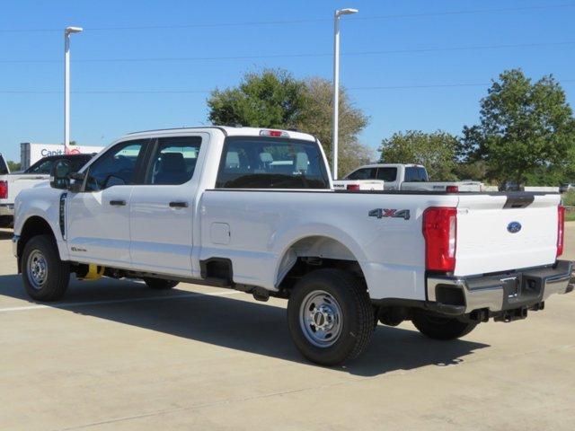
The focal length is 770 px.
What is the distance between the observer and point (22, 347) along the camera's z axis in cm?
694

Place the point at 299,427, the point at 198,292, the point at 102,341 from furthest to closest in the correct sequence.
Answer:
the point at 198,292 > the point at 102,341 > the point at 299,427

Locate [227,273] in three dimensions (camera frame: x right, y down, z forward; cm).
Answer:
(-56, 54, 716)

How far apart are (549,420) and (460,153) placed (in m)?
44.7

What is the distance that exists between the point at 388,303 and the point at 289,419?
138cm

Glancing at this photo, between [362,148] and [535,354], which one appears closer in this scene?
[535,354]

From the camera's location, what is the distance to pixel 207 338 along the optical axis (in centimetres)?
756

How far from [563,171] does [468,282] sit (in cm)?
4408

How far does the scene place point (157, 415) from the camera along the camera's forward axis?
5078 millimetres

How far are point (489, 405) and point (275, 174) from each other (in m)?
3.50

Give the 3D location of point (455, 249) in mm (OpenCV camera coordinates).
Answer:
(1230, 247, 5621)

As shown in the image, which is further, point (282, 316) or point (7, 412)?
point (282, 316)

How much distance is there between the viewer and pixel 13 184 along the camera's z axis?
17.1 m

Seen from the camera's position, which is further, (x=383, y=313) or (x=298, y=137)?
(x=298, y=137)

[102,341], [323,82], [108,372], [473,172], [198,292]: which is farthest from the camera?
[473,172]

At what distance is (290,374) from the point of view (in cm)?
618

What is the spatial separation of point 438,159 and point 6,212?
37.5 m

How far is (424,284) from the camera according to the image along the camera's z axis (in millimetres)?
5695

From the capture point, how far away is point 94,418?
4.98 metres

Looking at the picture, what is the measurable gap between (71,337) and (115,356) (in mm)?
949

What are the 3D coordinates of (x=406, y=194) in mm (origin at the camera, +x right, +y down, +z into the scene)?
(907, -161, 5836)

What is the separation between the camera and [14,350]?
6828 mm

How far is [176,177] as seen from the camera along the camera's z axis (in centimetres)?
775
